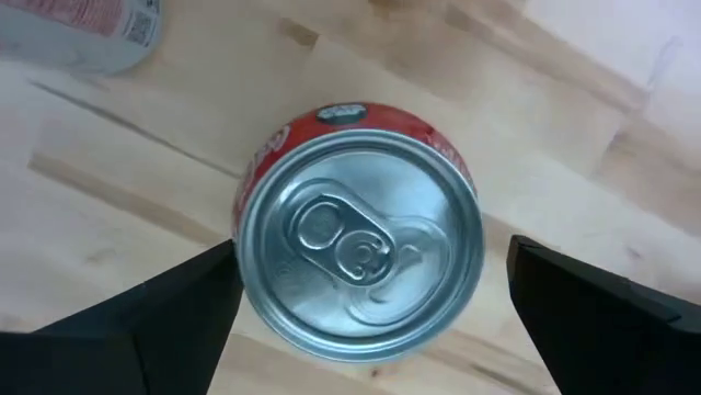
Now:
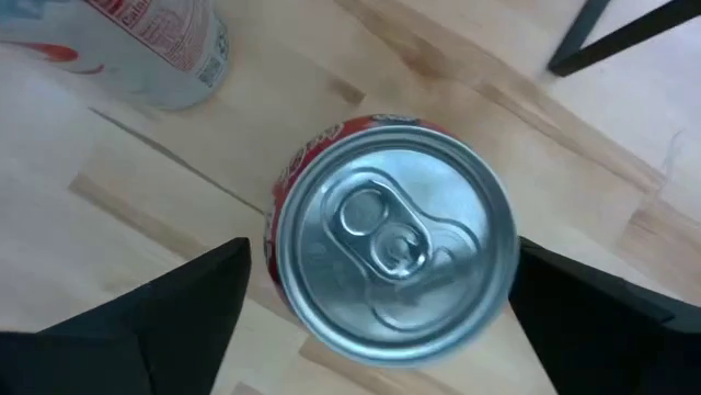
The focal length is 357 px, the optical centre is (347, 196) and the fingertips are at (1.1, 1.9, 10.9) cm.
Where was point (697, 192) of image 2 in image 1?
[683, 107]
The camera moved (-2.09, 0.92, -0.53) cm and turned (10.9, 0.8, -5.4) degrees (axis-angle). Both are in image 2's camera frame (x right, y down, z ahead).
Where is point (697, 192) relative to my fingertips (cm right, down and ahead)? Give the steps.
Same point in image 1: (683, 107)
Lens distortion: small
With the camera's turn undone = (683, 107) rotated by (-10.9, -0.8, 5.4) degrees = (671, 208)
Parallax in x = 671 - 697 = -26 px
Pixels from centre = 671 - 347 = 324 px
Depth = (focal length * move right - pixels from centre * move ahead) / parallax = (357 * (-2.09) - 324 * (-0.53)) / (-26) = (-746.13 - (-171.72)) / (-26) = -574.41 / (-26) = 22.1 cm
Right of the camera: about 21.9 cm
Down from the camera: about -0.3 cm
From the fingertips = (right, down, depth) - fingertips = (21.9, -0.3, 22.1) - (1.1, 1.9, 10.9) = (20.8, -2.2, 11.2) cm
Would the fingertips close on that exact spot? no
